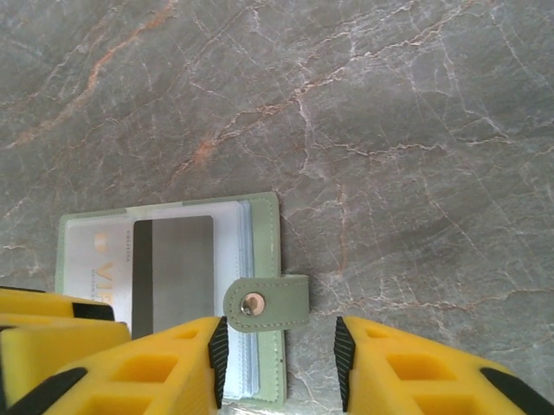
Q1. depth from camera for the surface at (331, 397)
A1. Relative to the camera, the surface at (331, 397) sits at a depth of 155 mm.

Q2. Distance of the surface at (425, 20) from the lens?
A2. The camera depth at the surface at (425, 20) is 156 mm.

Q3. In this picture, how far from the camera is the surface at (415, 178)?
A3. In camera coordinates, the surface at (415, 178) has a depth of 151 mm.

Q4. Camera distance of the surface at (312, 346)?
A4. The surface at (312, 346) has a depth from the camera of 160 mm.

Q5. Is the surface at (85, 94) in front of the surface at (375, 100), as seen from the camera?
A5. No.

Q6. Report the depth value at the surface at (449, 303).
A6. Along the camera's viewing axis, the surface at (449, 303) is 141 mm out.

